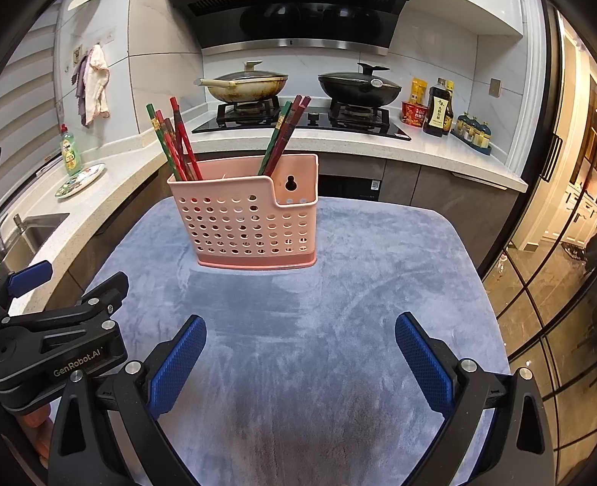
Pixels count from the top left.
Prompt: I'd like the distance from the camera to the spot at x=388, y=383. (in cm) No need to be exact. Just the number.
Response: 21

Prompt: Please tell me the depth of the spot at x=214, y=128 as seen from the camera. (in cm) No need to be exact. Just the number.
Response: 72

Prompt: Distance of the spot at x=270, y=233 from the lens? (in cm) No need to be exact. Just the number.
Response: 30

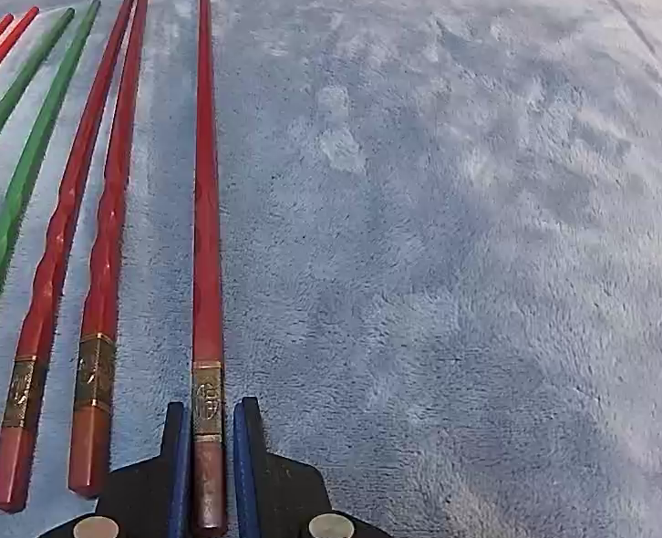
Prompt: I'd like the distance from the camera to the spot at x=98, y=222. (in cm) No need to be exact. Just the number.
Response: 15

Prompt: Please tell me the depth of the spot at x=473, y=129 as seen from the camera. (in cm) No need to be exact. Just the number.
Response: 18

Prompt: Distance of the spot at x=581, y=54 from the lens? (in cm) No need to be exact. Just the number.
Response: 21

